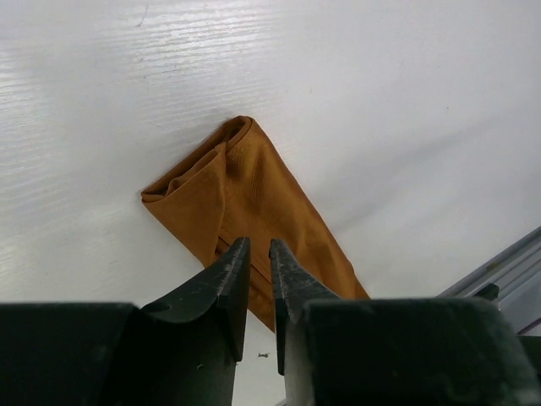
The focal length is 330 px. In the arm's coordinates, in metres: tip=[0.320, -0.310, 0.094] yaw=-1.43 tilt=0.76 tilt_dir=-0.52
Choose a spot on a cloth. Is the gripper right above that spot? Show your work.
Cloth: pixel (233, 189)
Where the gripper would land: (212, 208)
Error right in the image ≈ 0.019 m
Error up in the image ≈ 0.006 m
Image right, in the arm's axes = (cos(yaw), sin(yaw)) = (cos(-1.43), sin(-1.43)) = (0.140, -0.990)
Image up, in the arm's axes = (-sin(yaw), cos(yaw)) = (0.990, 0.140)
Move = error right × image right + error up × image up = 0.019 × (0.140, -0.990) + 0.006 × (0.990, 0.140) = (0.009, -0.018) m
New position = tip + move = (0.320, -0.310) + (0.009, -0.018) = (0.329, -0.328) m
Distance to move = √(0.009² + (-0.018)²) = 0.02012 m
Lined up (within 0.02 m)? 0.02012 ≥ 0.02, so no
